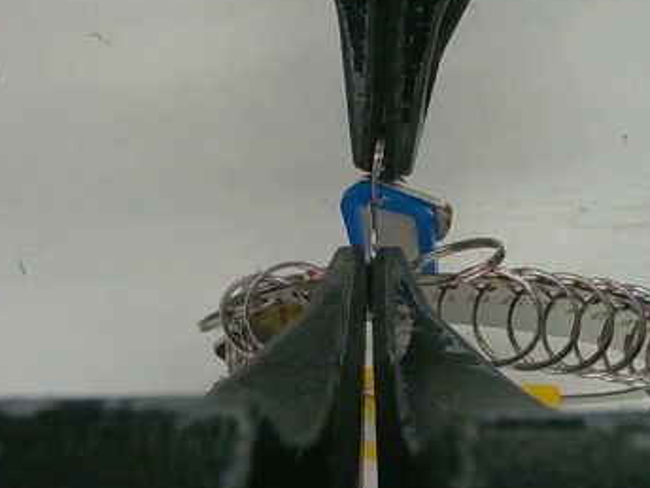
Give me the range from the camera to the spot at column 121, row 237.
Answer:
About 33.2 cm from the camera.
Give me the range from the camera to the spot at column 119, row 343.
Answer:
About 30.7 cm from the camera.
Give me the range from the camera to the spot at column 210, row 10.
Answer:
About 38.9 cm from the camera.
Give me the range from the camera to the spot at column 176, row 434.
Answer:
About 3.4 cm from the camera.
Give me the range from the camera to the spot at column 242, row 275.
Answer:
About 31.2 cm from the camera.
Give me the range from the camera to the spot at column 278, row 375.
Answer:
About 8.7 cm from the camera.
